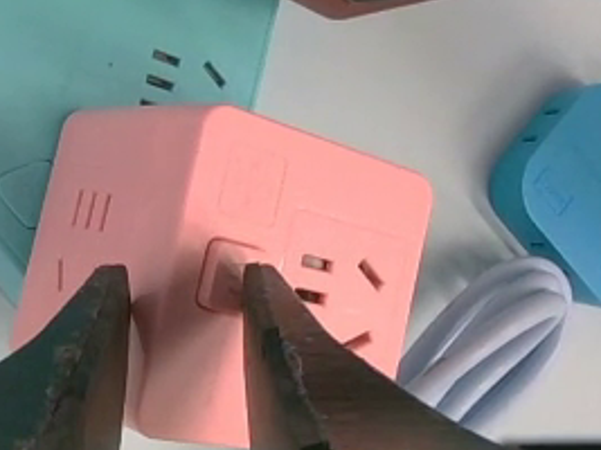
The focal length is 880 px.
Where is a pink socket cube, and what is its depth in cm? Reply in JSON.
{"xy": [181, 194], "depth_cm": 15.1}
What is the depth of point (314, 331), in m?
0.109
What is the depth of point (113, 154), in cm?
17.4
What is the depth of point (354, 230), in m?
0.169
